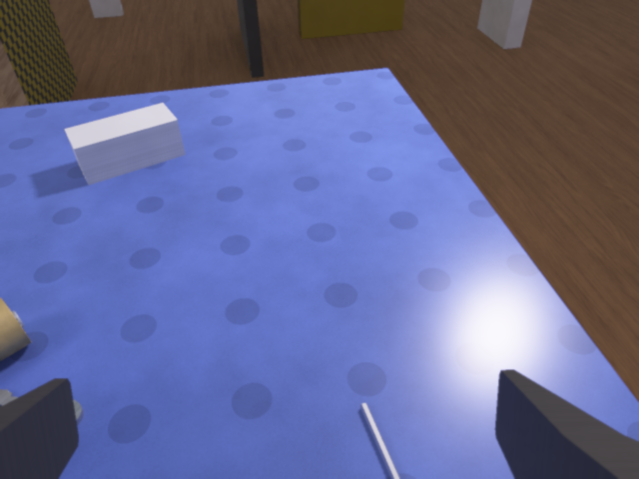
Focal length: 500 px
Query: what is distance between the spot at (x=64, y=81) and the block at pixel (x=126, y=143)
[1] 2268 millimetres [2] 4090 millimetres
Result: [1] 2268 millimetres
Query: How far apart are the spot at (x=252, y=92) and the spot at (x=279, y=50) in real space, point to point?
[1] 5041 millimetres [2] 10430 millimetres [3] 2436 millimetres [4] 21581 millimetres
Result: [3] 2436 millimetres
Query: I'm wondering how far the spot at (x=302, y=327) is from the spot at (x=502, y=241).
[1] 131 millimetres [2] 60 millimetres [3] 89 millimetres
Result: [1] 131 millimetres
